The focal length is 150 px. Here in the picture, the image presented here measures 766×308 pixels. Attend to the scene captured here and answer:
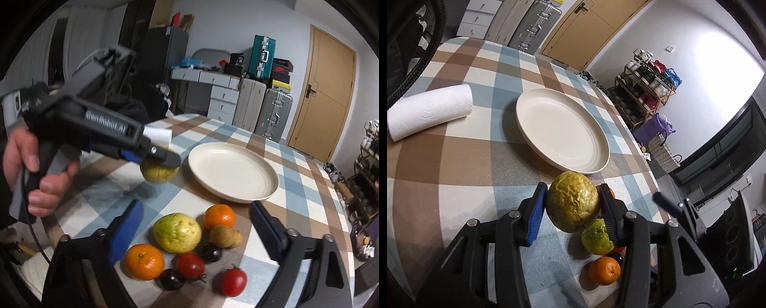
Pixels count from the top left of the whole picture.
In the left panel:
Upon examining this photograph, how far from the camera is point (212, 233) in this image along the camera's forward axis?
0.140 metres

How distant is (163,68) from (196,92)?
635 mm

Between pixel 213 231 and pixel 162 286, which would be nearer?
pixel 162 286

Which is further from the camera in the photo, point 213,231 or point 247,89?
point 247,89

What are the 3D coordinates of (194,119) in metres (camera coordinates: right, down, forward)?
(-0.011, -0.182, 0.581)

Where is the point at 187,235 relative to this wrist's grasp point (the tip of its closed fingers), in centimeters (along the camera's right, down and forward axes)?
(-1.0, 3.3, 0.0)

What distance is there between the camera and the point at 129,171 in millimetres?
249

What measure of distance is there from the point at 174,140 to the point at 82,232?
311mm

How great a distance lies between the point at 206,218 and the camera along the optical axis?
0.548 ft

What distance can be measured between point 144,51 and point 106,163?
231.7cm

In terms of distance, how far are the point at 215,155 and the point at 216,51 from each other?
2194 mm

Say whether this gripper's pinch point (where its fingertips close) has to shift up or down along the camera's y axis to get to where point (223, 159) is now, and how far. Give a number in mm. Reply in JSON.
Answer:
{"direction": "up", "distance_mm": 46}

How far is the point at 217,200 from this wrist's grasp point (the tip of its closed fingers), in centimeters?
10.5

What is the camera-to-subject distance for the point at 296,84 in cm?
154.0

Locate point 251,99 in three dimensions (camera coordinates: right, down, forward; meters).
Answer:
(0.649, -0.749, 1.499)

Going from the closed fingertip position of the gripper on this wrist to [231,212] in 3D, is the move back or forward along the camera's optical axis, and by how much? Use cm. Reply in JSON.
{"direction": "forward", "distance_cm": 4.1}

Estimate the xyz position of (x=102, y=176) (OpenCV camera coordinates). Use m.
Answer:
(-0.173, 0.023, 0.226)

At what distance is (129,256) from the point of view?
0.340 feet

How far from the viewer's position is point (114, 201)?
18.6 cm

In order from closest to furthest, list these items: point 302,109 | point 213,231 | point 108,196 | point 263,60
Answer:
point 213,231, point 108,196, point 263,60, point 302,109

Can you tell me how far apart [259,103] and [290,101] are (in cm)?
38.5

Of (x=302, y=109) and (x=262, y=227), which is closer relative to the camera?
(x=262, y=227)

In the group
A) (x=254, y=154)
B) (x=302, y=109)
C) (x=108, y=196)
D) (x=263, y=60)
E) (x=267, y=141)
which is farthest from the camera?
(x=302, y=109)

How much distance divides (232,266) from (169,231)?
0.088m

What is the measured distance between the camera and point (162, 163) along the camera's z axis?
0.158 meters

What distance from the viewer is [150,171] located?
16.1 centimetres

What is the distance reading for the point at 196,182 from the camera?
0.254 meters
